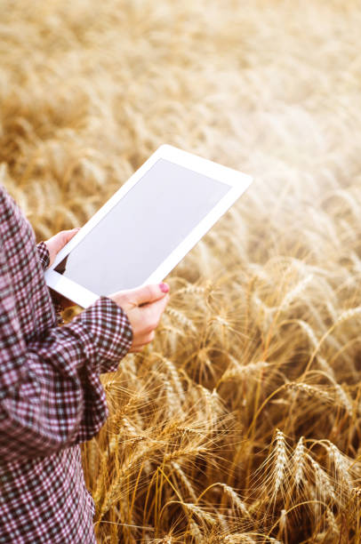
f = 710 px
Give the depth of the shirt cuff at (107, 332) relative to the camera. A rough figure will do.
70 cm.

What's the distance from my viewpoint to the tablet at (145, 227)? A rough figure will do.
84 cm.

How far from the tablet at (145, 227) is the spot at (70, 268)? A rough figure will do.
10 cm.

